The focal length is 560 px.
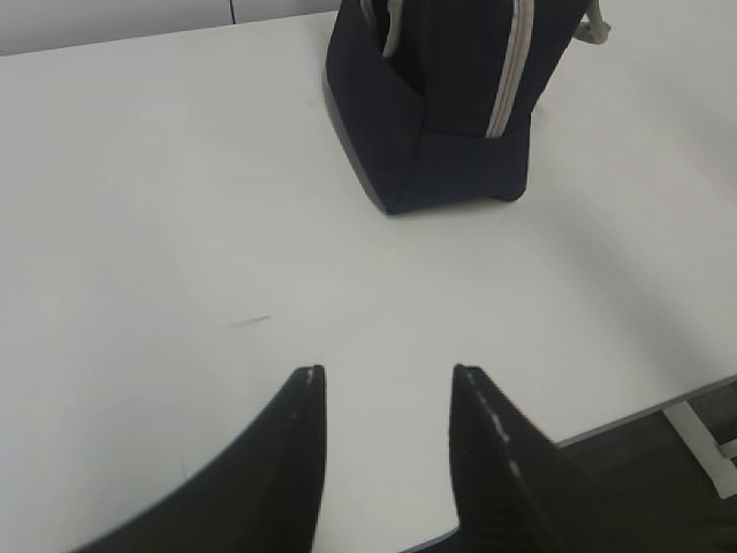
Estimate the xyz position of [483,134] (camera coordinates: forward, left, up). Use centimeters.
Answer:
(43.7, -8.8, 9.5)

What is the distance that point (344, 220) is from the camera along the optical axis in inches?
18.53

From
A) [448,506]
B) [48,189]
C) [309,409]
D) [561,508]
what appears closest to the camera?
[561,508]

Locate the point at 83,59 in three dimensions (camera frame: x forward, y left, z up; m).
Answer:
(0.596, 0.297, 0.206)

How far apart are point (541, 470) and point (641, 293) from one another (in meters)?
0.406

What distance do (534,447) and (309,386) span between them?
42 millimetres

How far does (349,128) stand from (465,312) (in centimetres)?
20.1

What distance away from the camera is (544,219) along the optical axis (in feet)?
1.578

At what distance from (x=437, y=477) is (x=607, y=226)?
0.261 m

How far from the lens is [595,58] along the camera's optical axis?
61.9 cm

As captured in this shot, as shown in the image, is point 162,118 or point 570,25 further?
point 162,118

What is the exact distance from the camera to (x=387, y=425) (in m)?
0.368

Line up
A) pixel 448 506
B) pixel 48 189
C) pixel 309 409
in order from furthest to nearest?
pixel 48 189
pixel 448 506
pixel 309 409

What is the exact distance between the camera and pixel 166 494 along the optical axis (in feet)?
1.109

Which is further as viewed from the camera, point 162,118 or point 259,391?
point 162,118

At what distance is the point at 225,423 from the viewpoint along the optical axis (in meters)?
0.363

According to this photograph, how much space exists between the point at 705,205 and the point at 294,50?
42.5cm

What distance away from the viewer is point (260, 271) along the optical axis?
0.434 m

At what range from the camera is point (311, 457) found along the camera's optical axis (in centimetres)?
10.0

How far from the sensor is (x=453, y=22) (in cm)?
37.3

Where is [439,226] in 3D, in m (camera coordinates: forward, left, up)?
(0.472, -0.059, 0.026)

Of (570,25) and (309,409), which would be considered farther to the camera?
(570,25)

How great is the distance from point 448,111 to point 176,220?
0.233m
